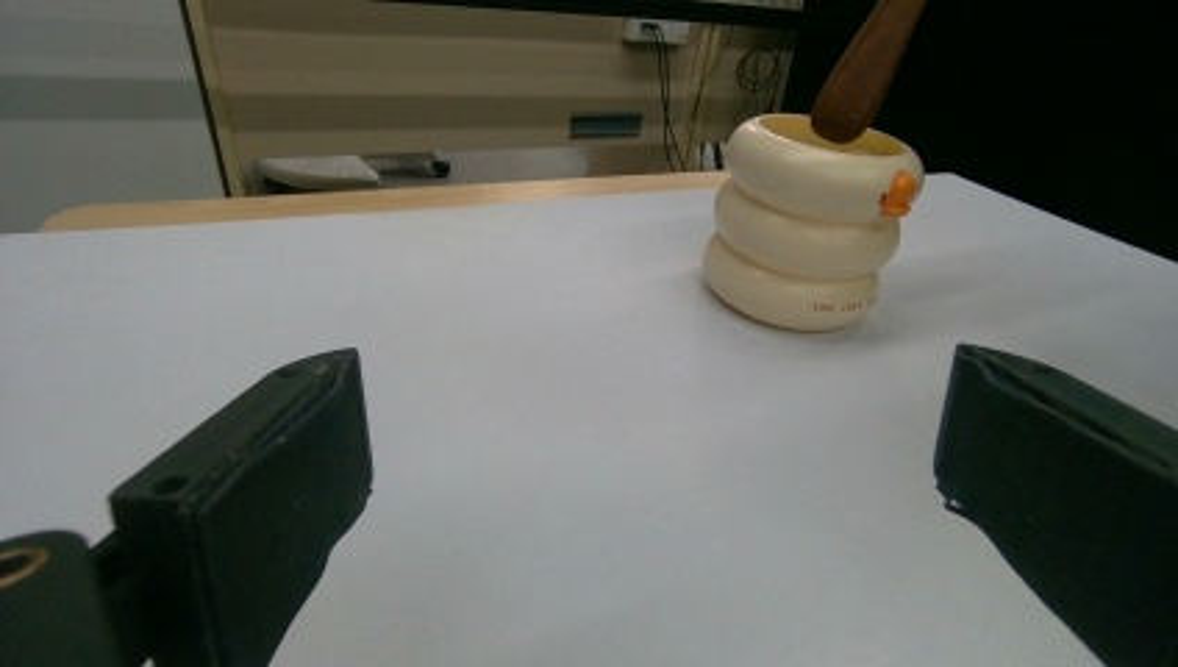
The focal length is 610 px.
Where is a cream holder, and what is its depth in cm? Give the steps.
Pixel: (815, 195)
Endpoints: (715, 202), (896, 245)
Span in the image = √((896 − 715)² + (245 − 202)²) = 186 px
Real span ≈ 9.7 cm
Depth = focal length × real span / span in the image = 610 × 9.7 / 186 = 31.8 cm
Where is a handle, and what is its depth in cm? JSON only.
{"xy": [851, 93], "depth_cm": 29.6}
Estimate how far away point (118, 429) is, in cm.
22.3
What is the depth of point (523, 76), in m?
1.443
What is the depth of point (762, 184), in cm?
30.2
